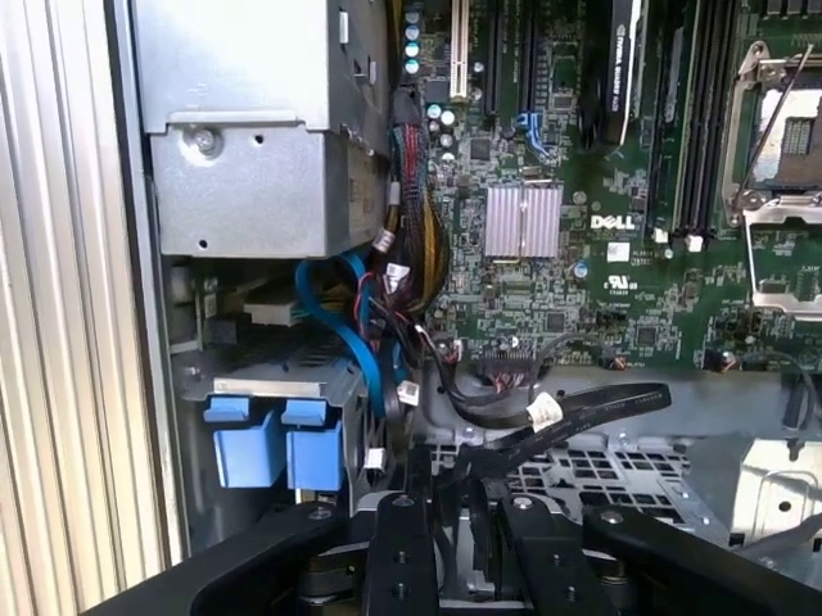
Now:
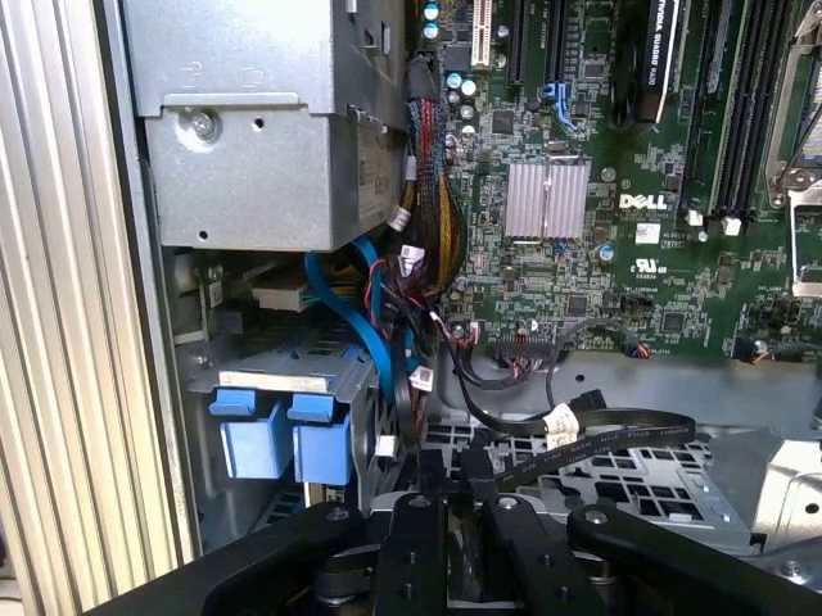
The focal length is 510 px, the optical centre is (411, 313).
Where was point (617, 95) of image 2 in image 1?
[584, 123]
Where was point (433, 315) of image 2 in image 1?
[419, 328]
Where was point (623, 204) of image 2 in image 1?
[594, 225]
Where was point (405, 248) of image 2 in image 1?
[390, 266]
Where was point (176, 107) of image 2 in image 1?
[181, 124]
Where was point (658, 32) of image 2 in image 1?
[618, 65]
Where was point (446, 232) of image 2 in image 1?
[430, 248]
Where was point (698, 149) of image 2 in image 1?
[659, 173]
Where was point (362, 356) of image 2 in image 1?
[352, 367]
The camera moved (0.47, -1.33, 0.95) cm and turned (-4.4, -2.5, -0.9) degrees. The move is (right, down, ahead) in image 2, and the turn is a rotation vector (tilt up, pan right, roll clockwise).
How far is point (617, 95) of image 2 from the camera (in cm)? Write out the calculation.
In image 1: (584, 123)
Lens distortion: small
With the camera's turn undone = (584, 123) rotated by (4.4, 2.5, 0.9) degrees = (619, 76)
Parallax in y = 76 - 95 = -19 px
Pixels from centre = 76 - 313 = -237 px
Depth = (focal length * move down - pixels from centre * move ahead) / parallax = (510 * (-1.33) - (-237) * 0.95) / (-19) = (-678.3 - (-225.15)) / (-19) = -453.15 / (-19) = 23.8 cm
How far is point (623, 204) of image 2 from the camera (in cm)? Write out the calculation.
In image 1: (594, 225)
Lens distortion: small
With the camera's turn undone = (594, 225) rotated by (4.4, 2.5, 0.9) degrees = (625, 185)
Parallax in y = 185 - 204 = -19 px
Pixels from centre = 185 - 313 = -128 px
Depth = (focal length * move down - pixels from centre * move ahead) / parallax = (510 * (-1.33) - (-128) * 0.95) / (-19) = (-678.3 - (-121.6)) / (-19) = -556.7 / (-19) = 29.3 cm
